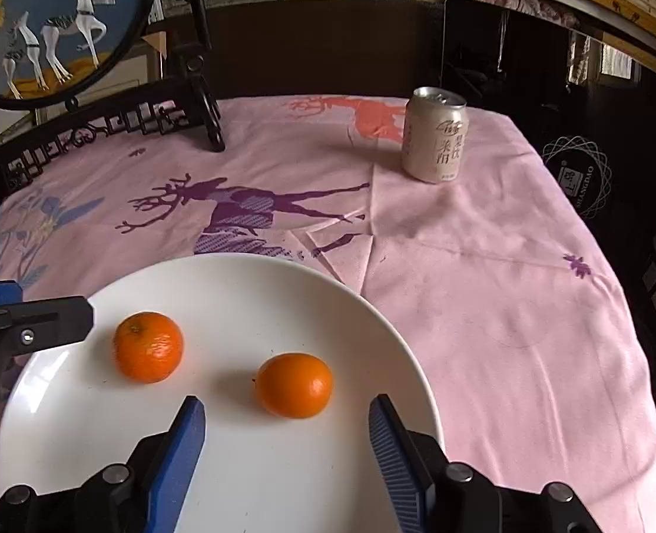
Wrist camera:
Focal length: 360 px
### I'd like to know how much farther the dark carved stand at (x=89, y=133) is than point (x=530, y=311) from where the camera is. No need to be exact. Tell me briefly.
Close to 7 inches.

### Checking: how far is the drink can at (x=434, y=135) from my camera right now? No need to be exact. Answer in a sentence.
It's 13 inches away.

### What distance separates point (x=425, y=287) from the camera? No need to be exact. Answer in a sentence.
That's 10 inches.

